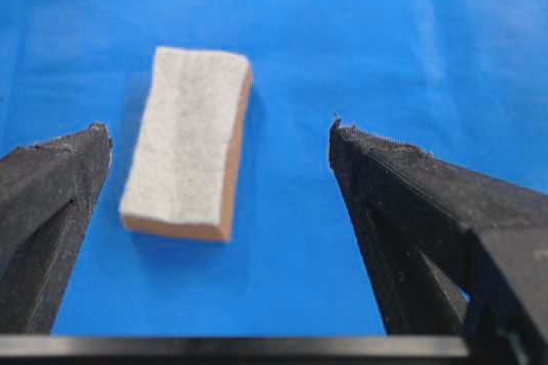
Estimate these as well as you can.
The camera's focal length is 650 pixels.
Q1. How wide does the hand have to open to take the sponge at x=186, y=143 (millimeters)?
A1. 57

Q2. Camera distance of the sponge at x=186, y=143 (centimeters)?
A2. 34.8

